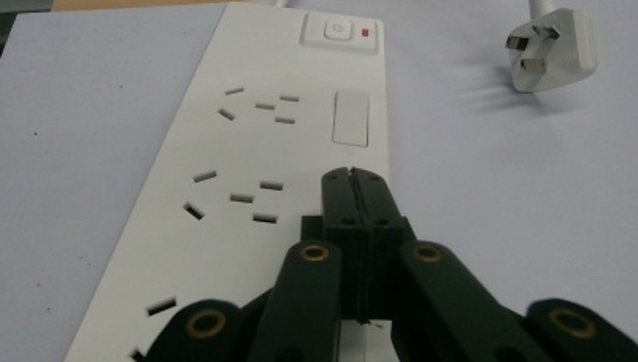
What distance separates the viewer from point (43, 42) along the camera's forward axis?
0.190m

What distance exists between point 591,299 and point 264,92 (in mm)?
154

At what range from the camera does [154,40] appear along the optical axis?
0.199 metres

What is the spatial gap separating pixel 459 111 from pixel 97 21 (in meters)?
0.219

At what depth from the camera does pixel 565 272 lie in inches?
5.50

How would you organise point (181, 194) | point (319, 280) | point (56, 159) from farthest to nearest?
1. point (56, 159)
2. point (181, 194)
3. point (319, 280)

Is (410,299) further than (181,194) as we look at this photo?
No

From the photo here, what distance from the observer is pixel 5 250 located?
12.5 centimetres

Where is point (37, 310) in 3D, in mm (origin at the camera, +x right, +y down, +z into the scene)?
(-95, 44, 115)

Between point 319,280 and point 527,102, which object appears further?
point 527,102

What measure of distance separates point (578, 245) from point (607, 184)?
0.043 m

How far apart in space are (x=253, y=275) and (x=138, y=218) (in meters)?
0.042

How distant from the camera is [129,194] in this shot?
0.142 metres

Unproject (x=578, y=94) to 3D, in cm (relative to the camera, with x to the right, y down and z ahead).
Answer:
(15.4, -5.1, 20.4)

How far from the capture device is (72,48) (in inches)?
7.43

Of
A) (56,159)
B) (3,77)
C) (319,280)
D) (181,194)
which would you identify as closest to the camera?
(319,280)

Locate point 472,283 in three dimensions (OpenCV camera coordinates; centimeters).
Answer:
(2.8, 1.8, 6.2)

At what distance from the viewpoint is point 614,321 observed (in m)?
0.130

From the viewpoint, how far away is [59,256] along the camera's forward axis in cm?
12.5

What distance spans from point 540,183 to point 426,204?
6.0 cm

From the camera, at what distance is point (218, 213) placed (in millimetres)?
113

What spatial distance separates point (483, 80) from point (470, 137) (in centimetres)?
4.9
